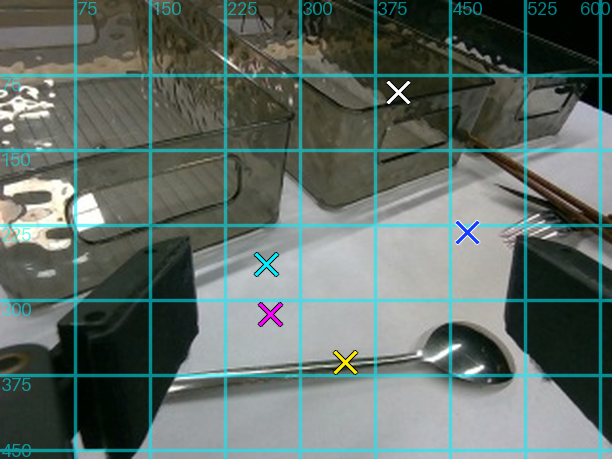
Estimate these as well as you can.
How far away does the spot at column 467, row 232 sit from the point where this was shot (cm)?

29.3 cm

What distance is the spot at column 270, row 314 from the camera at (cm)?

21.8 cm

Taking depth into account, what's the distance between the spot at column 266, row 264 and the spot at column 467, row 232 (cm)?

14.8 cm

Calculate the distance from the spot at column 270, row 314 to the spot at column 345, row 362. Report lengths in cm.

4.7 cm

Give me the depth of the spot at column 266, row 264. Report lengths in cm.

24.5 cm

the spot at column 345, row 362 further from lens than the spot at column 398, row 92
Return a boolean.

false

